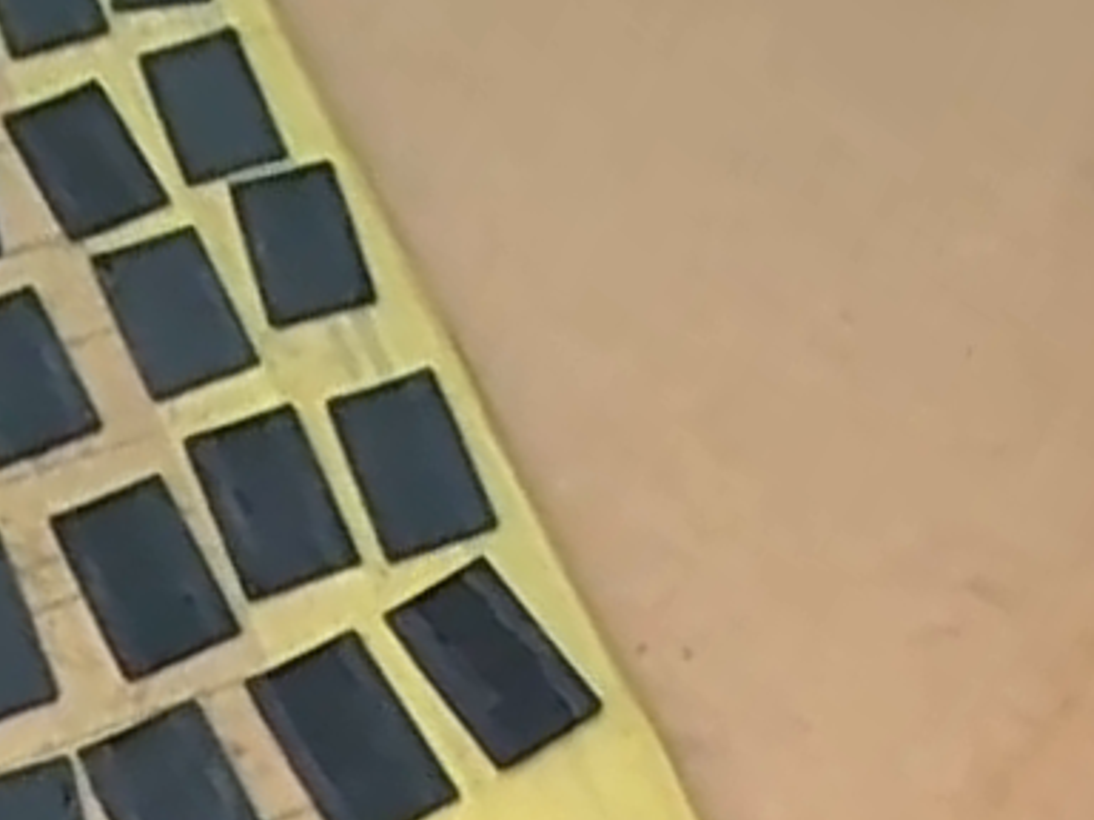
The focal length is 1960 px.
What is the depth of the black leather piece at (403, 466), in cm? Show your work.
Endpoints: (384, 383), (445, 547)
Physical size: about 3.5 cm
Size in the image = sqrt((445 - 384)^2 + (547 - 383)^2) = 175 px
Distance from the camera = focal length * physical size / size in the image = 1960 * 3.5 / 175 = 39.2 cm
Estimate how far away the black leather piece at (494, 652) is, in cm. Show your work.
Endpoints: (433, 585), (555, 744)
Physical size: about 3.9 cm
Size in the image = sqrt((555 - 433)^2 + (744 - 585)^2) = 200 px
Distance from the camera = focal length * physical size / size in the image = 1960 * 3.9 / 200 = 38.2 cm
